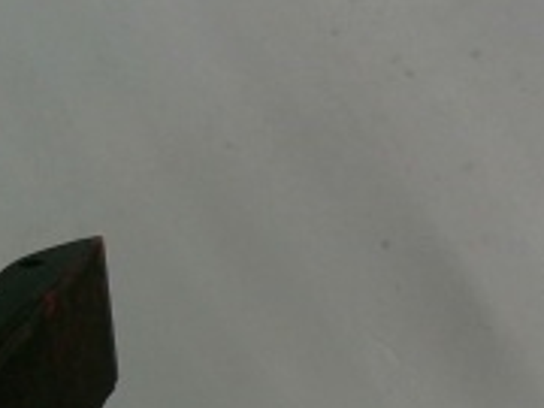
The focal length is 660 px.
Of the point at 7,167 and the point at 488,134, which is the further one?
the point at 7,167

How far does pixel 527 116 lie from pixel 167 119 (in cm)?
11.3

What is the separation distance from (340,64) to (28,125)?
102 millimetres

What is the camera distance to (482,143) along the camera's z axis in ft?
0.653

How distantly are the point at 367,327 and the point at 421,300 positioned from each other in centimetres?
1.9

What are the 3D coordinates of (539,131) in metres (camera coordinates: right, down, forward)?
(0.083, -0.022, 0.196)

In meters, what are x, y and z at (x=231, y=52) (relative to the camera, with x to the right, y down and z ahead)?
(-0.012, -0.047, 0.210)

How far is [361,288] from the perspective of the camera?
0.680 ft

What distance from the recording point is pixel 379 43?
202 millimetres

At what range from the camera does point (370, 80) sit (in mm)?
203

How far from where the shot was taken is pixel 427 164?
0.202 m

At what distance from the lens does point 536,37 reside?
195 millimetres

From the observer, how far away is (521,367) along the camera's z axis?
0.201 meters

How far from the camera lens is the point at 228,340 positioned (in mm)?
215

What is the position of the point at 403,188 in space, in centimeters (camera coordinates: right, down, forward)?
(4.2, -0.5, 20.3)

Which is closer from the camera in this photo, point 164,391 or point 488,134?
point 488,134

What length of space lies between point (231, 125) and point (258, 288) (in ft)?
0.173

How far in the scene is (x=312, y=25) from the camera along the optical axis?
205 mm

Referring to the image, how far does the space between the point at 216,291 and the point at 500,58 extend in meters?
0.115

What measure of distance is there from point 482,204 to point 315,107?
60mm
